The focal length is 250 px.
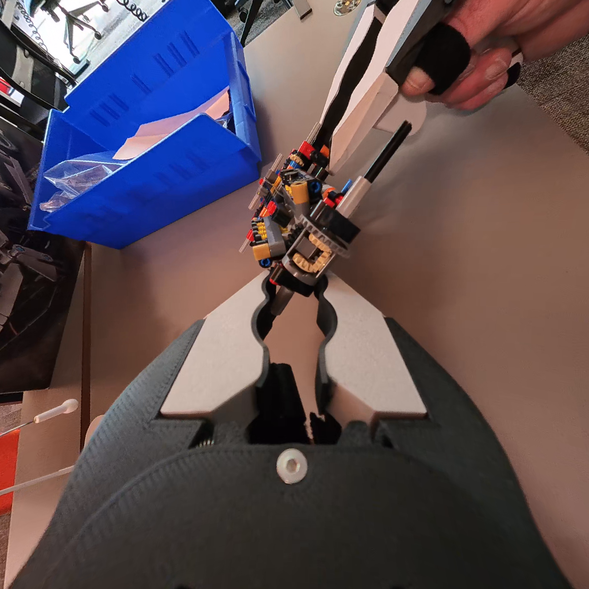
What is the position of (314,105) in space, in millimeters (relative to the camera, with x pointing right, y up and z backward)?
(25, 229, -299)

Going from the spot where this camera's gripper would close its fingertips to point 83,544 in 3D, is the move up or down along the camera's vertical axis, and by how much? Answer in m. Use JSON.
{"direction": "down", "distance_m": 0.056}

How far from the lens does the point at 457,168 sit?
0.217m

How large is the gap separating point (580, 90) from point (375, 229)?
1.260m

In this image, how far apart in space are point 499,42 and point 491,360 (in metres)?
0.217

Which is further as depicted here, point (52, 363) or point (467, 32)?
point (52, 363)

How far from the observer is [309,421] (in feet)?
0.713

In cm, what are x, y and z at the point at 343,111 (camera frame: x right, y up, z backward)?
(3.8, 14.4, -19.5)

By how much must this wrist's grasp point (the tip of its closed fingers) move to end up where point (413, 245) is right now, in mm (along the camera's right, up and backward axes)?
(104, 28, -65)

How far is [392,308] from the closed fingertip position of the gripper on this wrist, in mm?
107

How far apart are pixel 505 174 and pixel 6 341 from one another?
616 mm

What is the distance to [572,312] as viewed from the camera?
0.544 ft

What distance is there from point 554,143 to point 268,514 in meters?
0.298

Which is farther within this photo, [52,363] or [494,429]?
[52,363]

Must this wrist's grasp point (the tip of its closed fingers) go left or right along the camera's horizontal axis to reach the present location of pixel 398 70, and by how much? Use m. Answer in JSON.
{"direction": "right", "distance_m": 0.059}

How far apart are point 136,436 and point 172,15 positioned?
1.480 feet

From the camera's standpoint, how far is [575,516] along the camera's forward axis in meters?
0.145

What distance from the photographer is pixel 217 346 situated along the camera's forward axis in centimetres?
8.2

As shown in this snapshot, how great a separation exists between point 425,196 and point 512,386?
164 mm

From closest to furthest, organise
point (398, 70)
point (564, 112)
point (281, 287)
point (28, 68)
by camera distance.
point (281, 287), point (398, 70), point (564, 112), point (28, 68)

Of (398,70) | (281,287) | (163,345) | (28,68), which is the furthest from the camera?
(28,68)

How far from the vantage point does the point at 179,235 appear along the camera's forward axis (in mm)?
345

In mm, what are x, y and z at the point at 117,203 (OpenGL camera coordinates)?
(-211, 108, -295)

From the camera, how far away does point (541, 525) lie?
0.150 metres

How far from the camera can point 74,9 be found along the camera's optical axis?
261.2cm

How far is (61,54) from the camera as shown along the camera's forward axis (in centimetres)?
272.6

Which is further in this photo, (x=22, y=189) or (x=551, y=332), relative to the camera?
(x=22, y=189)
